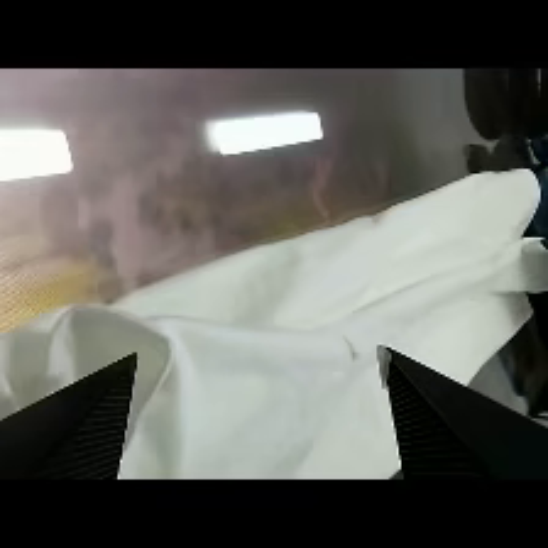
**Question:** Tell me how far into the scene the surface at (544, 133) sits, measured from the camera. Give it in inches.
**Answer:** 33.7 in

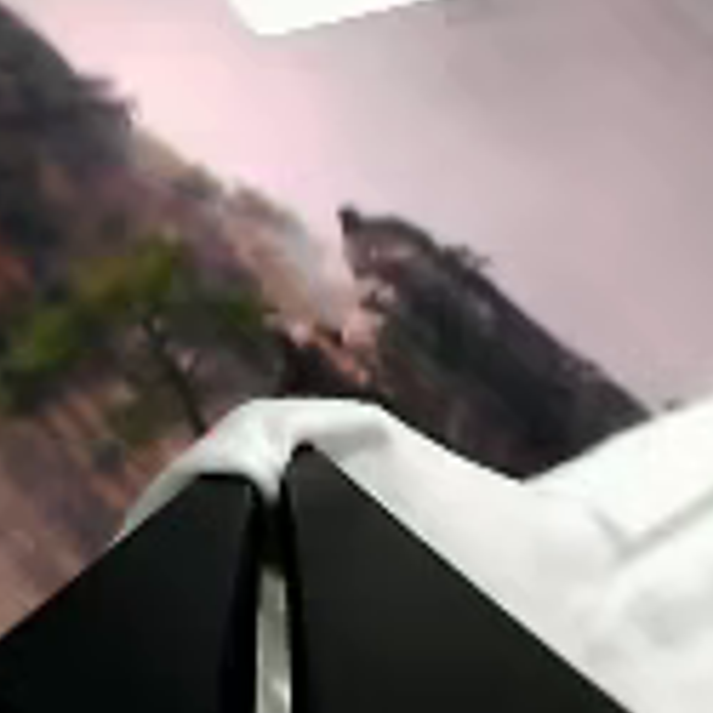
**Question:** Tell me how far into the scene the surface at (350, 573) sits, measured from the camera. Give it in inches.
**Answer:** 5.5 in

